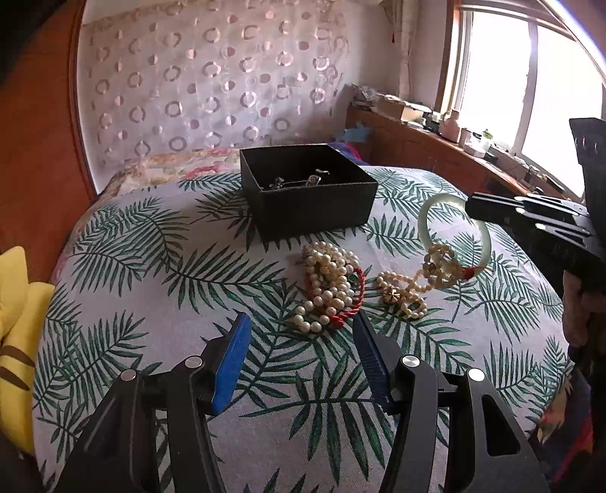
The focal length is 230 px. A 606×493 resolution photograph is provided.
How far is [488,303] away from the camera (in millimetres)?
191

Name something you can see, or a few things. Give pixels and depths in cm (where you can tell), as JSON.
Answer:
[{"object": "black box", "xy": [314, 205], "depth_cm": 21.9}, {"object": "yellow plush toy", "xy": [19, 303]}, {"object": "pearl strand", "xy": [436, 267]}, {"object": "palm-leaf cloth", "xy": [152, 266], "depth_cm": 19.4}, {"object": "bangle", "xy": [423, 224]}, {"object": "wooden counter", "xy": [436, 152], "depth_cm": 122.2}]

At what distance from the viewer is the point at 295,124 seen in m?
1.871

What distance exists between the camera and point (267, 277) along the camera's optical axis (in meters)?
0.199

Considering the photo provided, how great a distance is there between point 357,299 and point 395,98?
6.272ft

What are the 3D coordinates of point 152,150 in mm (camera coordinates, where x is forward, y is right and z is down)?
(1537, -1287, -917)

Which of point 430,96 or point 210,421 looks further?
point 430,96

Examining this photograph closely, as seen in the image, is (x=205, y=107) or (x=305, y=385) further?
(x=205, y=107)

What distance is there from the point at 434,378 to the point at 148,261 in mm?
243

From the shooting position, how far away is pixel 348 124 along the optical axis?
6.506 feet

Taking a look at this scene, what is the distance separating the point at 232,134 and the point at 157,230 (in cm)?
189.5

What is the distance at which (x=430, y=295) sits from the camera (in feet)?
0.645

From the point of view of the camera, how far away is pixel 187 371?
6.7cm

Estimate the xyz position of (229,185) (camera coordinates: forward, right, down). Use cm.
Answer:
(31.3, -10.5, -10.4)

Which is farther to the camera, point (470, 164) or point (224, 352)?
point (470, 164)

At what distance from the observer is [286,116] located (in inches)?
70.85

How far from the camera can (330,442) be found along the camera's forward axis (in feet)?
0.352

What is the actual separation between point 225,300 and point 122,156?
2.153 m
